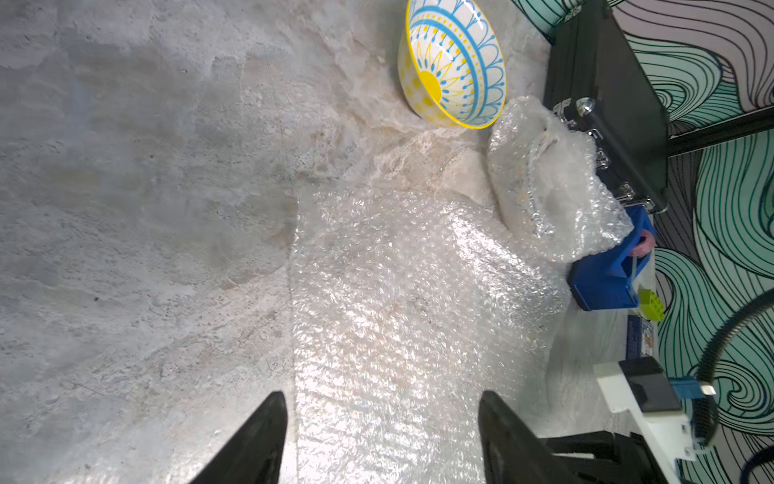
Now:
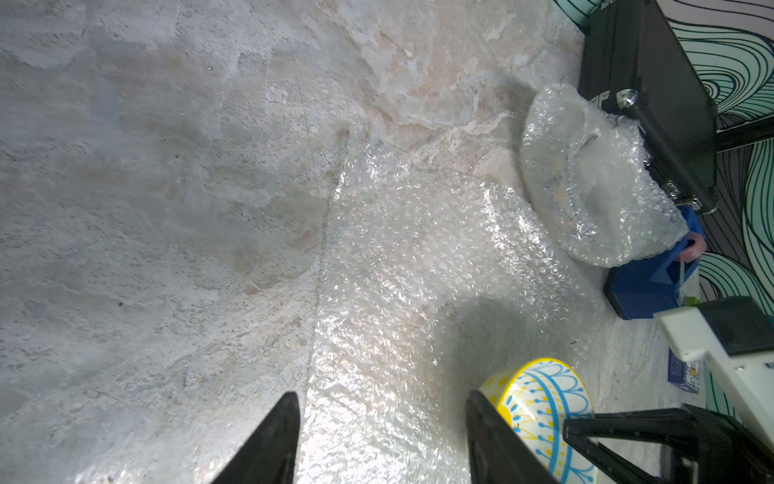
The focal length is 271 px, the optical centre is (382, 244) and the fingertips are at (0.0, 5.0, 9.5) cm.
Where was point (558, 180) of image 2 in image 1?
[521, 183]
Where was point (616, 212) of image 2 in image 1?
[572, 212]
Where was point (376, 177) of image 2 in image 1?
[348, 179]
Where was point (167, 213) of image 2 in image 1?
[142, 211]
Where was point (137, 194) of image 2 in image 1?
[112, 193]
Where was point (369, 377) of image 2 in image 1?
[345, 368]
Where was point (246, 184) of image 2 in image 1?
[221, 183]
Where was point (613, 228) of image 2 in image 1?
[569, 227]
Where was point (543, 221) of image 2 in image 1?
[506, 222]
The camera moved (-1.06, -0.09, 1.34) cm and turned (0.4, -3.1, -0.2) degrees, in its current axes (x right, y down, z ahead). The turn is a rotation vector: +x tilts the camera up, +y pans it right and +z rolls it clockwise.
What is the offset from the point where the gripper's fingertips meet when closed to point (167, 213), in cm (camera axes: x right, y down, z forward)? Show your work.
In image 1: (142, 211)
Lens distortion: small
With the camera's turn undone = (142, 211) rotated by (-0.4, 3.1, 0.2) degrees = (167, 214)
Parallax in y = 214 − 213 = 1 px, too small to triangulate
Depth ≈ 15.7 cm
Right of the camera = (x − centre x) × depth / focal length = (167 − 382) × 15.7 / 271 = -12.5 cm
Down from the camera = (y − centre y) × depth / focal length = (213 − 244) × 15.7 / 271 = -1.8 cm
From the fingertips = (right, down, depth) − fingertips = (-12.5, -1.8, 15.7) − (0.0, 5.0, 9.5) = (-12.5, -6.8, 6.2) cm
Would the fingertips close on that exact spot? no
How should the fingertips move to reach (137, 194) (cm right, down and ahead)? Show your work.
In image 1: (112, 193)
Lens distortion: small
With the camera's turn undone = (112, 193) rotated by (-0.4, 3.1, 0.2) degrees = (140, 197)
Parallax in x = 140 − 137 = 3 px, too small to triangulate
Depth ≈ 15.2 cm
Right of the camera = (x − centre x) × depth / focal length = (137 − 382) × 15.2 / 271 = -13.7 cm
Down from the camera = (y − centre y) × depth / focal length = (194 − 244) × 15.2 / 271 = -2.8 cm
From the fingertips = (right, down, depth) − fingertips = (-13.7, -2.8, 15.2) − (0.0, 5.0, 9.5) = (-13.7, -7.8, 5.7) cm
Would the fingertips close on that exact spot? no
